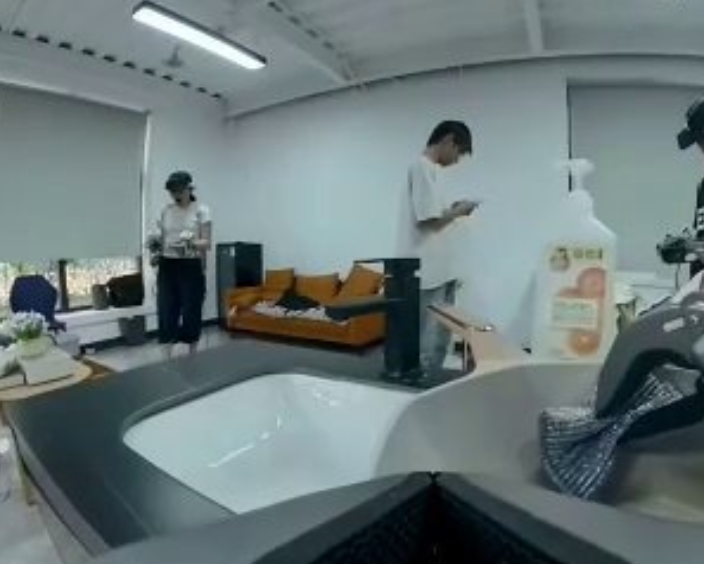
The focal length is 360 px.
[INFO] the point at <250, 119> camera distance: 4.34 m
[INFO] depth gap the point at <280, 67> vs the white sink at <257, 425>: 3.04 m
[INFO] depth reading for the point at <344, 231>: 3.75 m
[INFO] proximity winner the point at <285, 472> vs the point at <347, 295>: the point at <285, 472>
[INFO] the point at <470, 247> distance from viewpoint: 3.11 m
